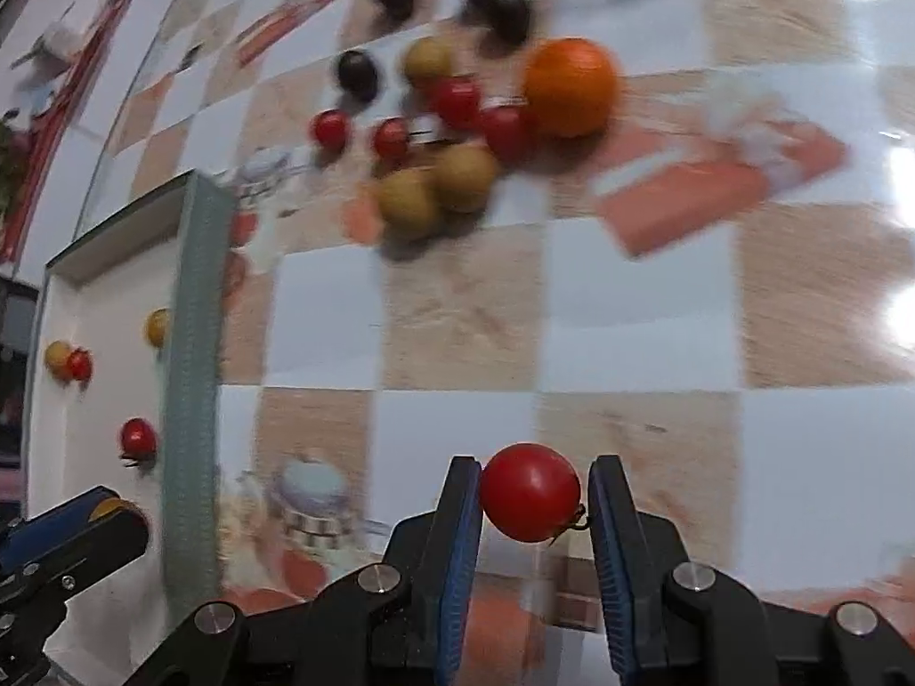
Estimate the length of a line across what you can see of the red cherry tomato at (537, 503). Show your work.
Actual span ≈ 2.4 cm
Edges: (500, 449), (559, 534)
Apparent span = √((559 - 500)² + (534 - 449)²) = 103 px
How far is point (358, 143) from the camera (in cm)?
24.3
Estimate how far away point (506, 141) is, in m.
0.20
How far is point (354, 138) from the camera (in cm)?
24.5
